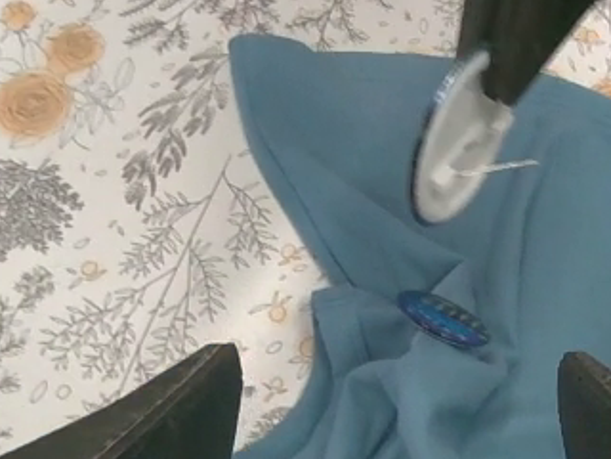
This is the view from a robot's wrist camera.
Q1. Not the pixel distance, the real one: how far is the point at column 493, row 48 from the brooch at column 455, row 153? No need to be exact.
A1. 2 cm

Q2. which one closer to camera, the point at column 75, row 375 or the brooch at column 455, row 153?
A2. the brooch at column 455, row 153

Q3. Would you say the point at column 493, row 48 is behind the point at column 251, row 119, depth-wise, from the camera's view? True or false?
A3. false

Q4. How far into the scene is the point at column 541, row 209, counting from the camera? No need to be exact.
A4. 40 cm

